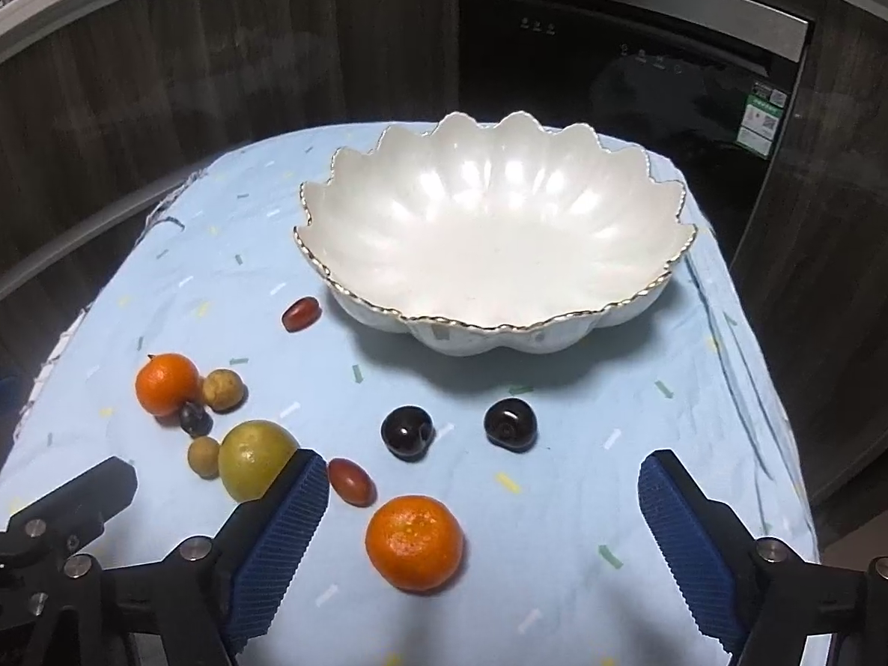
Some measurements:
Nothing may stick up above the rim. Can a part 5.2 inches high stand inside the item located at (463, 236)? no
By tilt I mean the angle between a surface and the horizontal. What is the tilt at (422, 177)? approximately 50°
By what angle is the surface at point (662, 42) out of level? approximately 89°
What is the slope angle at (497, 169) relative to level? approximately 48°
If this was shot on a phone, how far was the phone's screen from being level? approximately 44°
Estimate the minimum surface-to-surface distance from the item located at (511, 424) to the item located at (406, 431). approximately 1.2 inches
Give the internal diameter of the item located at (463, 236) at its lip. approximately 10.5 inches
